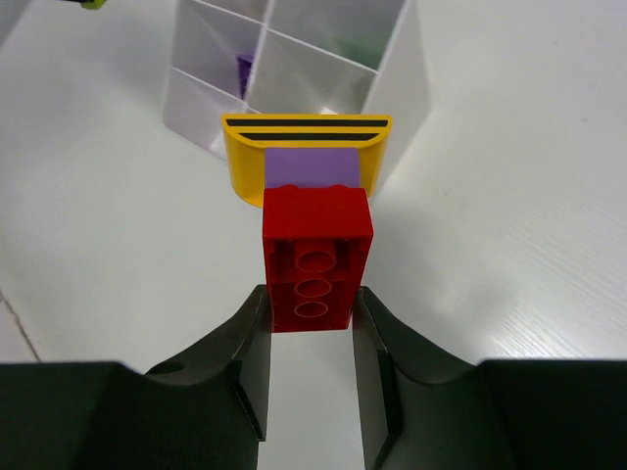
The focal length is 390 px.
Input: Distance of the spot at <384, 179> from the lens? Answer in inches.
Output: 12.9
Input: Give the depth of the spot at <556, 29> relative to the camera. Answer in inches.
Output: 11.8
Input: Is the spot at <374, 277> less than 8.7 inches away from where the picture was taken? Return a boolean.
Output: false
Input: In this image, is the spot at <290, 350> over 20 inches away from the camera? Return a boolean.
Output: false
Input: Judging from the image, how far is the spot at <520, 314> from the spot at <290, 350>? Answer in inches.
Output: 7.3
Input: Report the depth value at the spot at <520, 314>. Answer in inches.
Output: 10.8
